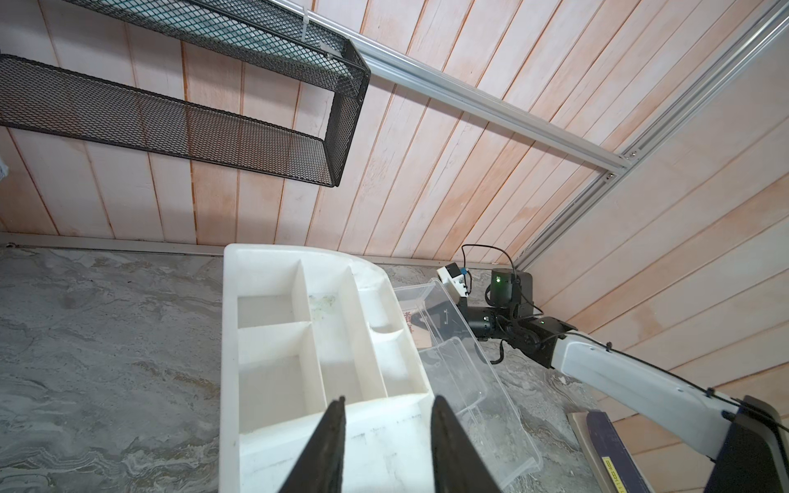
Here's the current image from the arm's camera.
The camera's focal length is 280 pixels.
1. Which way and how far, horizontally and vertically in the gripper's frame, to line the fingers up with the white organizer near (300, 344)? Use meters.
Left 0.077 m, down 0.092 m.
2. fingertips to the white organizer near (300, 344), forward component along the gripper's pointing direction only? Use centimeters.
12.3 cm.
